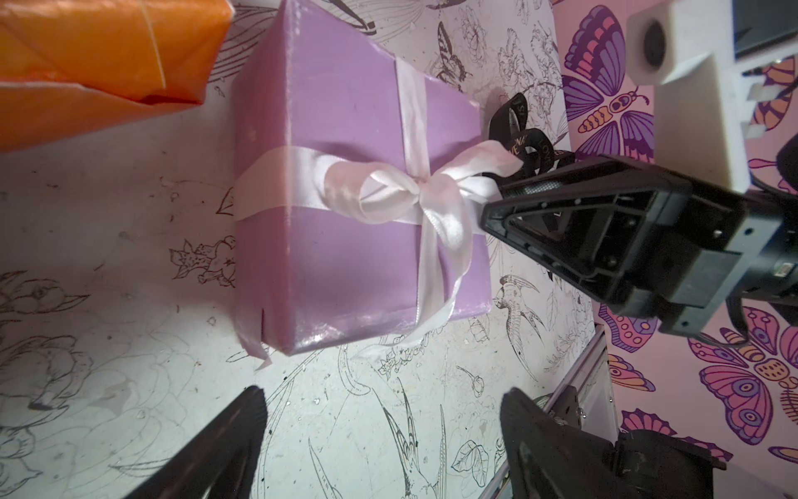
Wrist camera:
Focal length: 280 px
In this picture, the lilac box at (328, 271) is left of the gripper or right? Left
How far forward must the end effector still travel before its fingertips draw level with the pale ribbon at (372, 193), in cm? About 5.0 cm
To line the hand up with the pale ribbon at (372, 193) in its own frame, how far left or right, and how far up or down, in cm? 0.6 cm to the left; 5.4 cm up
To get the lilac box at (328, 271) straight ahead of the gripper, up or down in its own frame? Up
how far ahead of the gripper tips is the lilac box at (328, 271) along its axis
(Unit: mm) About 31 mm
